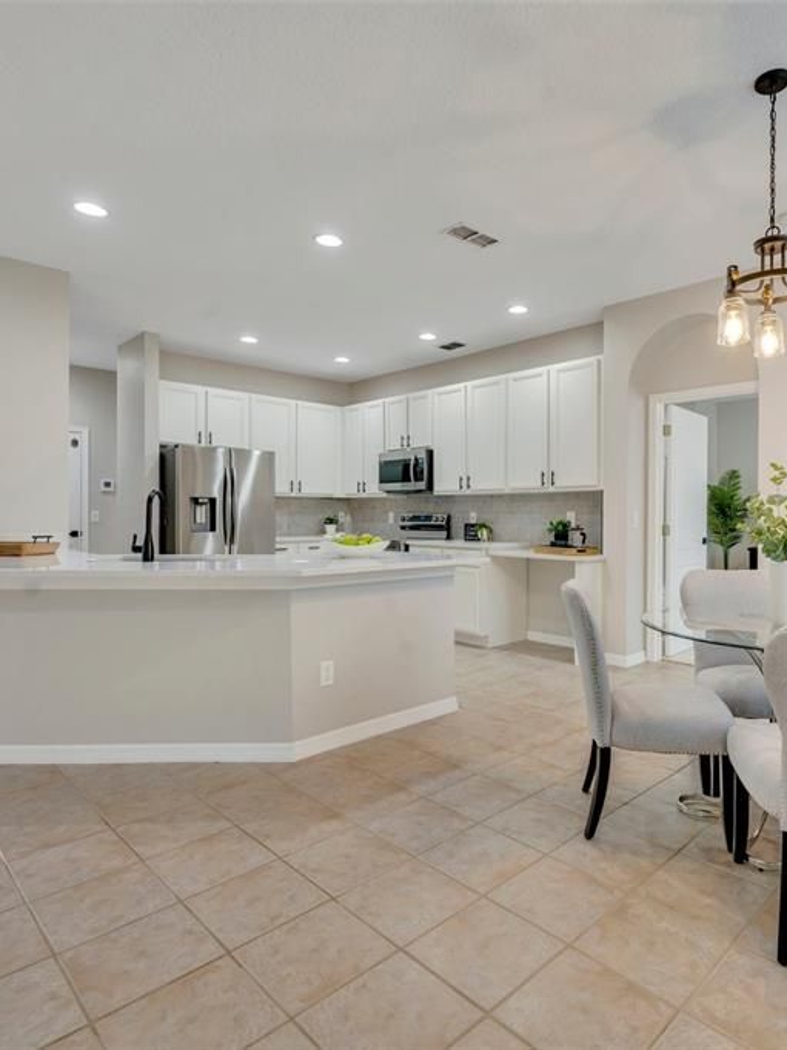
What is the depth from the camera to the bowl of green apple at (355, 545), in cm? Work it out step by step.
Opposite edges: (329, 543), (389, 543)
True span parallel to the image plane ~ 34.7 cm
Apparent span = 389 - 329 = 60 px
Focal length ~ 660 px
Depth = focal length * true span / apparent span = 660 * 34.7 / 60 = 381.7 cm
